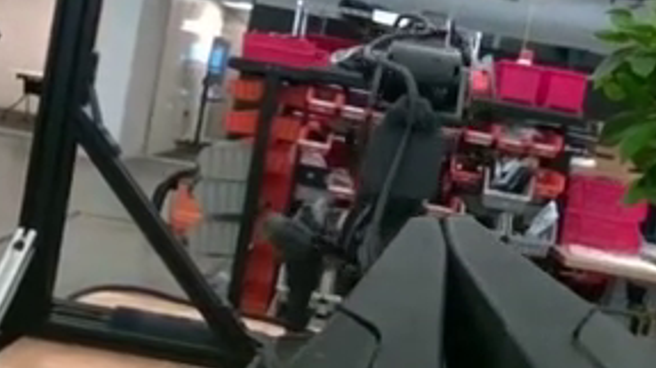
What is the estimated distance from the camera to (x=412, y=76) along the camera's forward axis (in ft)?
2.01

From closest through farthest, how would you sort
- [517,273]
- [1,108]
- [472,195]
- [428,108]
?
[517,273] → [428,108] → [472,195] → [1,108]

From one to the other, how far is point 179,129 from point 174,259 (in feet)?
12.53

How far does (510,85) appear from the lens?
6.882ft

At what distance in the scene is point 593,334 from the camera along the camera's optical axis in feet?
0.22

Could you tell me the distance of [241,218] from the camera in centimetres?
240.9

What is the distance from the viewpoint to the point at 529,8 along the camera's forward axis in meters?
4.26

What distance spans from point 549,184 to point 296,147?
789 mm

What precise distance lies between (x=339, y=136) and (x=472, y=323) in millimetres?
2250

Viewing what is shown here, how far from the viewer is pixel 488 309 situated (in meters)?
0.08

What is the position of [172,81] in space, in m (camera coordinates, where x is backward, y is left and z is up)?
(-4.465, 0.935, 0.627)

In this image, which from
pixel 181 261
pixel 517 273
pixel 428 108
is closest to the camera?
pixel 517 273

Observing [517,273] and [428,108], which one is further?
[428,108]

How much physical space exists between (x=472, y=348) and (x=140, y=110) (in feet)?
14.89

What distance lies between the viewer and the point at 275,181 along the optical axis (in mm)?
2385

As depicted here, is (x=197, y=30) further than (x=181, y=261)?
Yes

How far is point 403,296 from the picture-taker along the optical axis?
0.08 meters

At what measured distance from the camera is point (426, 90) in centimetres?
61.7

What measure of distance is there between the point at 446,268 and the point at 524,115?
207.4 cm

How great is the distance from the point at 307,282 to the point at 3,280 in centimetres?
30.2

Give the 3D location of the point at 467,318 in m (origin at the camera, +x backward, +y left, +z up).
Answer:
(-0.084, -0.016, -0.015)

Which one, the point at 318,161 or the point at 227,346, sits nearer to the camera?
the point at 227,346

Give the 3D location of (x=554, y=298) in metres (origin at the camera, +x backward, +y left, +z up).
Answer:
(-0.076, -0.023, -0.012)
